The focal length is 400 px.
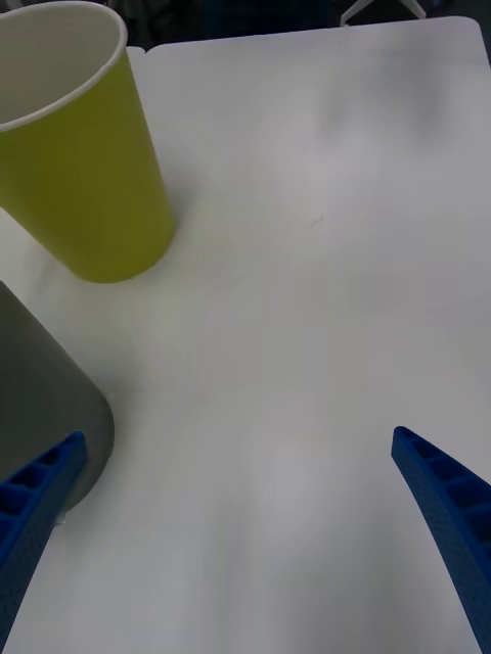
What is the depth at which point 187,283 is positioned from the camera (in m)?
0.490

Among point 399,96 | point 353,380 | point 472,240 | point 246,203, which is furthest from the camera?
point 399,96

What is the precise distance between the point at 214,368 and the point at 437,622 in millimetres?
284

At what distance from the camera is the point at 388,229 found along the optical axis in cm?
48.7

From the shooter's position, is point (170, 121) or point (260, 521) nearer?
point (260, 521)

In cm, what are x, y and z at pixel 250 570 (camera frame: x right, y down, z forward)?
(0.5, 20.2, 33.3)

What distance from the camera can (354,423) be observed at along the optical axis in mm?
380

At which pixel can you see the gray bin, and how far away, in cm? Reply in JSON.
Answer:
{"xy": [46, 409], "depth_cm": 29.2}

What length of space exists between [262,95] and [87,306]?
451mm

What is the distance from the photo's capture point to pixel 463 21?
0.679 m

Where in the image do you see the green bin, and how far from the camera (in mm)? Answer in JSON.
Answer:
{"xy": [86, 154], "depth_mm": 345}

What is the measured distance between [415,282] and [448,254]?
5.6 centimetres

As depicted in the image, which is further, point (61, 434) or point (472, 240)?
point (472, 240)

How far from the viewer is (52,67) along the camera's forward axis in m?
0.435

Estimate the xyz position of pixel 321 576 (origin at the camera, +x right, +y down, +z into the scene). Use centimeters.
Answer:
(6.3, 20.2, 32.4)

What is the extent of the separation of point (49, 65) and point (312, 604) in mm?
583

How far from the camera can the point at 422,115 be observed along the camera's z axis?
0.578m

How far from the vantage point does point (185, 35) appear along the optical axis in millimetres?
2418

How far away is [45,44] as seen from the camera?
419 mm
